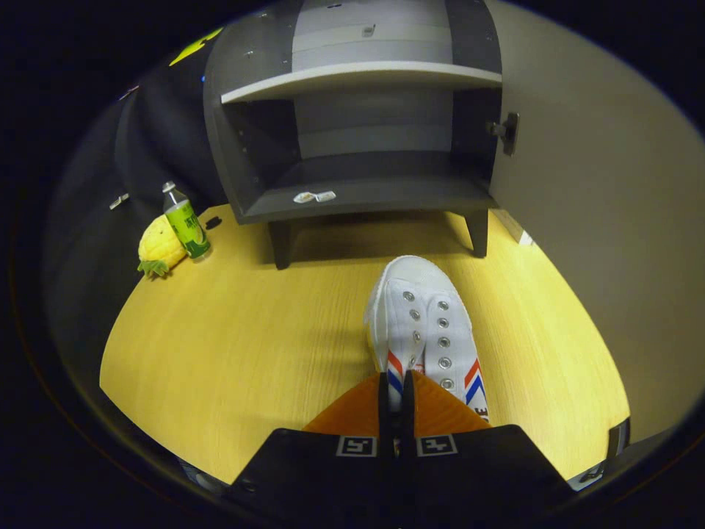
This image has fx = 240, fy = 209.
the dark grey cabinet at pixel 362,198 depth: 29.4 cm
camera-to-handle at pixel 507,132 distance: 18.2 cm
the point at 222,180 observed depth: 27.7 cm
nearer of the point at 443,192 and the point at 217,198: The point at 443,192
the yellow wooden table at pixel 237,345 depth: 30.7 cm
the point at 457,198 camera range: 27.2 cm
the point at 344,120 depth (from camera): 47.2 cm
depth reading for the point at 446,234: 41.8 cm
